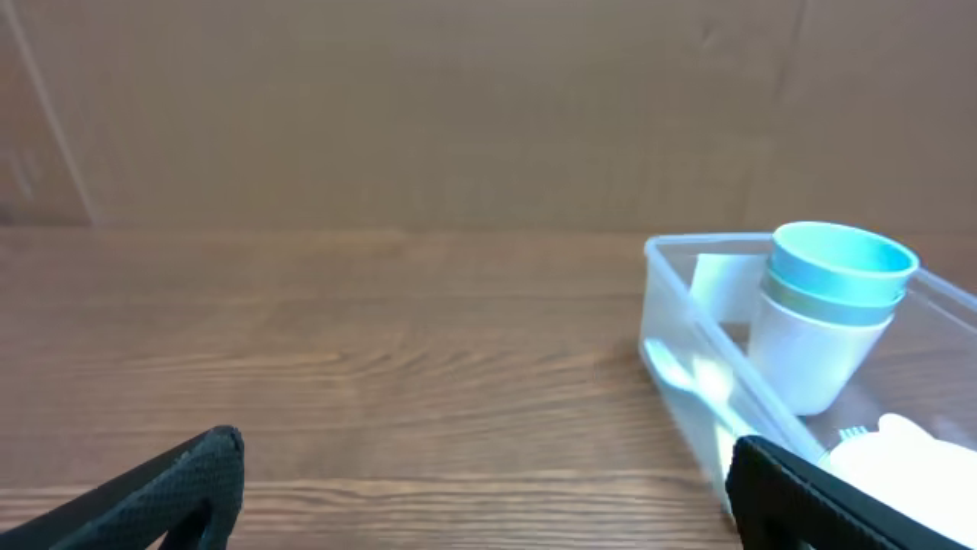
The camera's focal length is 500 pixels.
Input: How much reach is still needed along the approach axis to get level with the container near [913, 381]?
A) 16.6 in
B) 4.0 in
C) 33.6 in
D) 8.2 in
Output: D) 8.2 in
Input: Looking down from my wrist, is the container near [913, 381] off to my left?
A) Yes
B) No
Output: B) No
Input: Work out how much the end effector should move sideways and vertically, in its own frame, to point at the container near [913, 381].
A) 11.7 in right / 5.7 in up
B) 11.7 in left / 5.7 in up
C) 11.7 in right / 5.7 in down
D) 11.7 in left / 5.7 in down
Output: C) 11.7 in right / 5.7 in down
